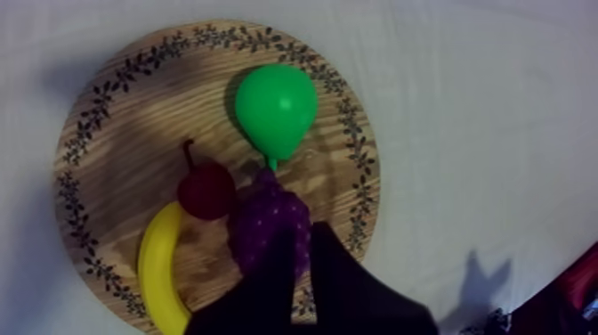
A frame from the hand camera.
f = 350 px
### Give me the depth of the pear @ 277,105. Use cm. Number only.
27.5

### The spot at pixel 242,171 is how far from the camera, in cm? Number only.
32.7

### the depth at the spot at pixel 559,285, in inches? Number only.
22.3

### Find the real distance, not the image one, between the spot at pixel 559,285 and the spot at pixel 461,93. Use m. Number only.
0.534

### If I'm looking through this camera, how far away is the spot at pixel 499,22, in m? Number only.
0.431

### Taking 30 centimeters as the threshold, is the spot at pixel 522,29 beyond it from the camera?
yep

